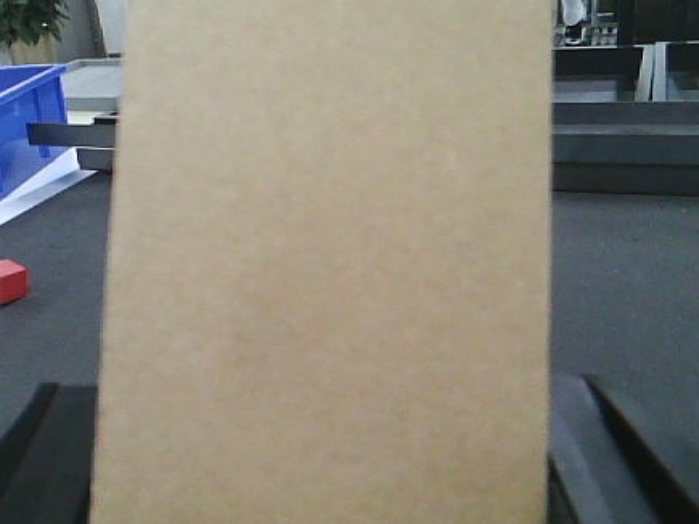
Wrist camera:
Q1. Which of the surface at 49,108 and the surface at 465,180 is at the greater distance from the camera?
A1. the surface at 49,108

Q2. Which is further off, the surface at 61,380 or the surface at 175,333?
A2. the surface at 61,380

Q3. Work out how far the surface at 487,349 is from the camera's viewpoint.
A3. ~8.9 cm

